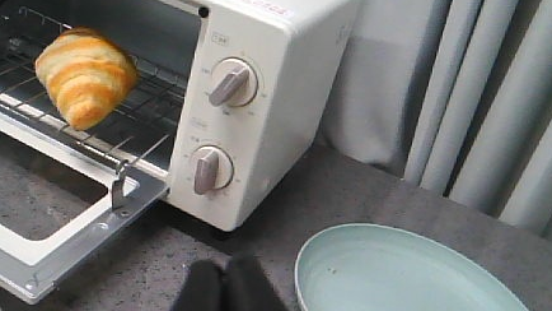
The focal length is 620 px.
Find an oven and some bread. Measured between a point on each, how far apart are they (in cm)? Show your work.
Oven: at (232, 32), depth ≈ 44.9 cm
Bread: at (85, 72), depth ≈ 51.2 cm
Gap in the image plane ≈ 12.2 cm
Depth gap = 51.2 - 44.9 = 6.3 cm
Straight-line distance = sqrt(gap in the image plane^2 + depth gap^2) = sqrt(12.2^2 + 6.3^2) = 13.7 cm
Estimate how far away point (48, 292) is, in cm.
40.1
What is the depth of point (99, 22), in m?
0.726
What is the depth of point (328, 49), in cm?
54.8
